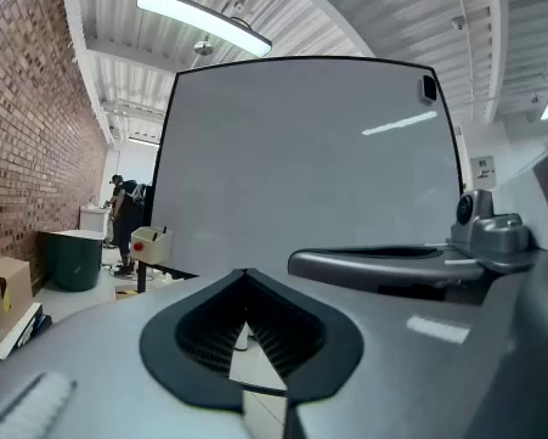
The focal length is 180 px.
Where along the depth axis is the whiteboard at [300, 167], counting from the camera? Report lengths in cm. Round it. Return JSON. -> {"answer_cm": 58}
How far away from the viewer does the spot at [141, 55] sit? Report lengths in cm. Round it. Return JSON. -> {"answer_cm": 129}
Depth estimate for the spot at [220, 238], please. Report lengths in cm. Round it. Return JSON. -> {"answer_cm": 61}
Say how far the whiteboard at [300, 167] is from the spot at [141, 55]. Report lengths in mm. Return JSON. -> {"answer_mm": 2539}
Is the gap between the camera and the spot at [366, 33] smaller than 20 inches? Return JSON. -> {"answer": false}
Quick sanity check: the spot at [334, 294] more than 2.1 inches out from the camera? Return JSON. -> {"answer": true}
